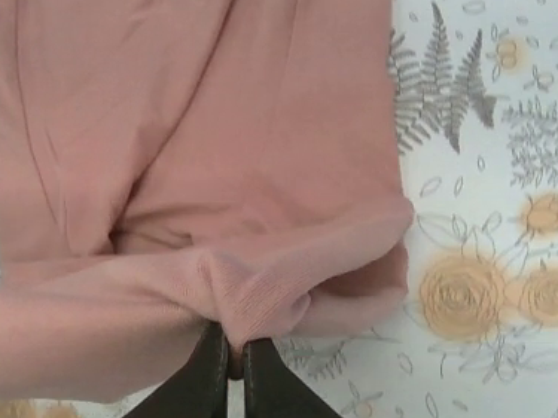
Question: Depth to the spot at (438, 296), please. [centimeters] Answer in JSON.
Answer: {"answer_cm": 29.7}

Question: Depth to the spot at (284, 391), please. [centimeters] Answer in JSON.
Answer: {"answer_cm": 9.3}

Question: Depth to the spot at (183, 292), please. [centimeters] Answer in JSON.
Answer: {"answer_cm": 14.7}

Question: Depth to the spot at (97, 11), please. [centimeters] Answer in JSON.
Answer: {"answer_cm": 36.9}

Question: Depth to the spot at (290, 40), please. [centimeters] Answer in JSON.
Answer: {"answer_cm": 33.1}

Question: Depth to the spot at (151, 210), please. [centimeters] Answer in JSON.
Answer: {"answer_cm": 33.0}

